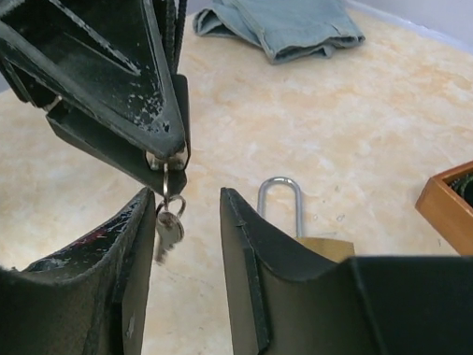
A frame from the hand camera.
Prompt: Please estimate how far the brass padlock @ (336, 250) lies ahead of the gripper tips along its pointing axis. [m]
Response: Approx. 0.060 m

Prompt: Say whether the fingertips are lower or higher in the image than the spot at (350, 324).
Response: Higher

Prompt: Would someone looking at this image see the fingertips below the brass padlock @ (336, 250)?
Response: No

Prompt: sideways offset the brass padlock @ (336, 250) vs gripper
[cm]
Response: 13.1 cm right

